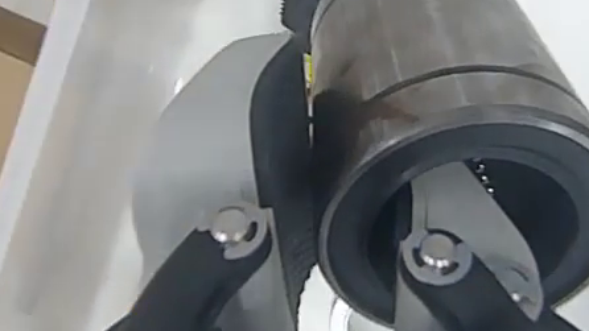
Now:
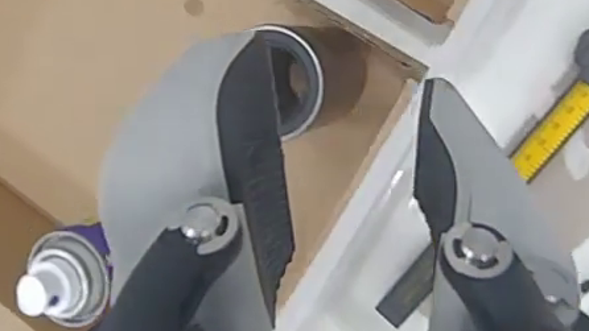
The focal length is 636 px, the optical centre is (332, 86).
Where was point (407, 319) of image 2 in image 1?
out of view
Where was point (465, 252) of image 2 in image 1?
on the gripper
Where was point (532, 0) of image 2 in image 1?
out of view
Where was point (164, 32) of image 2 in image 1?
out of view
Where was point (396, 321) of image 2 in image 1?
out of view
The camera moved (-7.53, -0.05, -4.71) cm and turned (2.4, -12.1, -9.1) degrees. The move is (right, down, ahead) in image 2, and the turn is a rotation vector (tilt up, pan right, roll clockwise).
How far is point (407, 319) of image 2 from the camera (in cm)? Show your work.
Match in image 1: out of view, so can't triangulate
Depth by eye ≈ 32.6 cm
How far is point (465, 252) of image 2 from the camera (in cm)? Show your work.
Match in image 1: it moves with the camera, so can't triangulate
Depth by eye ≈ 9.1 cm
